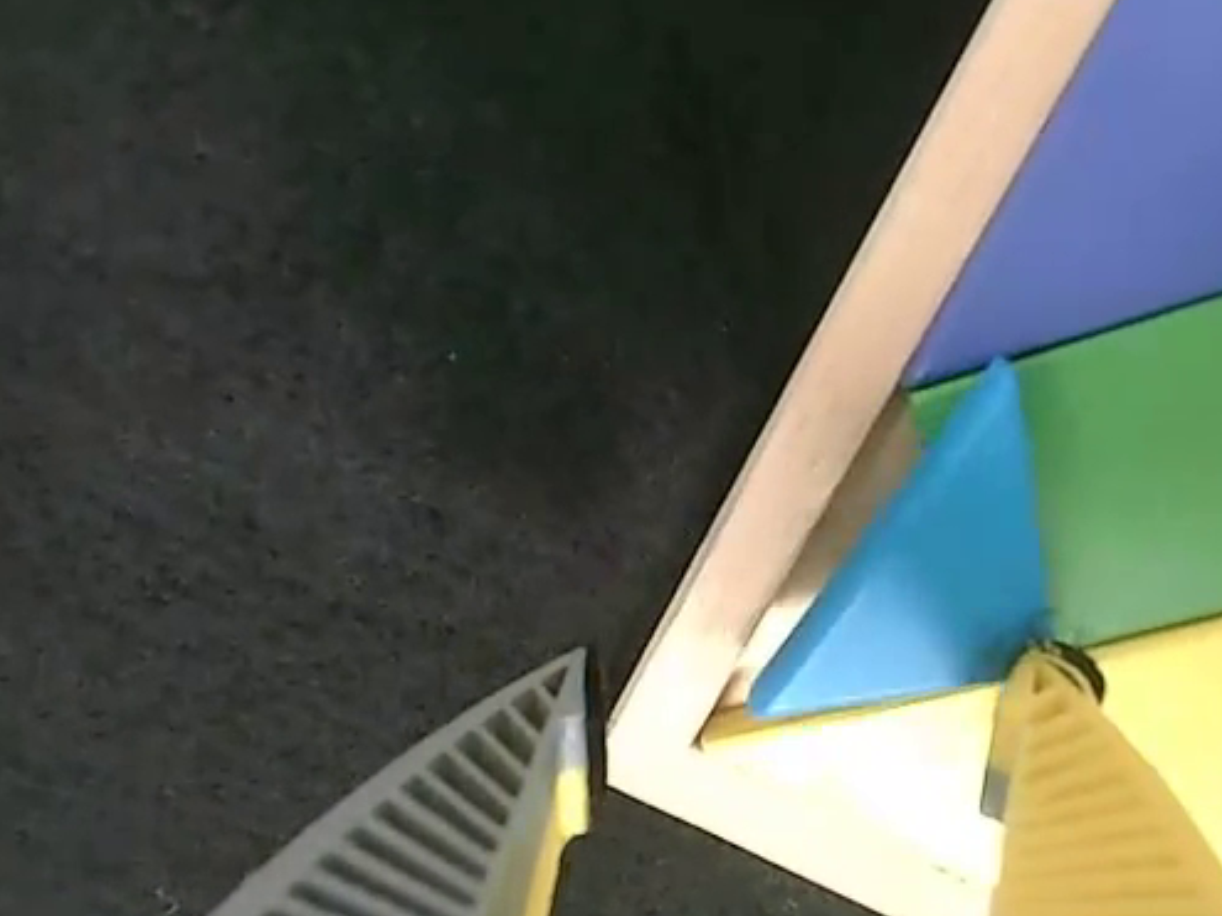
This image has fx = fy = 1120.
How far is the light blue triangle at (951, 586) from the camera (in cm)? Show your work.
Physical span ≈ 2.2 cm
Edges: (867, 527), (1027, 641)
Span in pixels = sqrt((1027 - 867)^2 + (641 - 527)^2) = 196 px
Depth = focal length * physical span / span in pixels = 1120 * 2.2 / 196 = 12.6 cm
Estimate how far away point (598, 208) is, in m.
0.119
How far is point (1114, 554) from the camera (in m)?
0.122
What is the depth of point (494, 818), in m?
0.101
